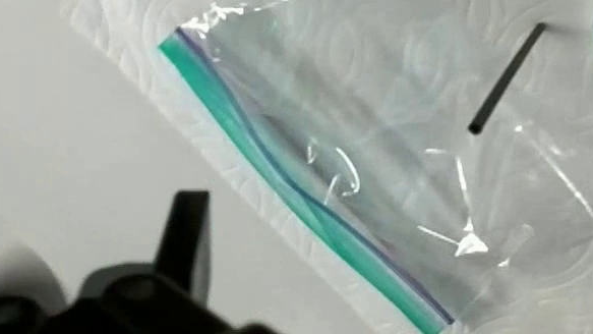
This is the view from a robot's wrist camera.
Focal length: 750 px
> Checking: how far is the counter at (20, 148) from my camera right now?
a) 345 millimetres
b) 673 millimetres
a) 345 millimetres
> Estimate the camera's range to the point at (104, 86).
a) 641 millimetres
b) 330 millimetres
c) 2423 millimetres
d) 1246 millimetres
b) 330 millimetres
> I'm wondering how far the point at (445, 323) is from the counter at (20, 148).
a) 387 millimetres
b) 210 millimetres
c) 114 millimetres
b) 210 millimetres
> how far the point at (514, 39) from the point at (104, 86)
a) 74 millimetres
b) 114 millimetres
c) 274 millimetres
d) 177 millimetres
d) 177 millimetres
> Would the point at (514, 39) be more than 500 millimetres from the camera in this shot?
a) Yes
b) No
b) No
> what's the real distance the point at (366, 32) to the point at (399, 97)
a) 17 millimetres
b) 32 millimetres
b) 32 millimetres
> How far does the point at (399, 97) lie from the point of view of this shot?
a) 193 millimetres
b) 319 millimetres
b) 319 millimetres
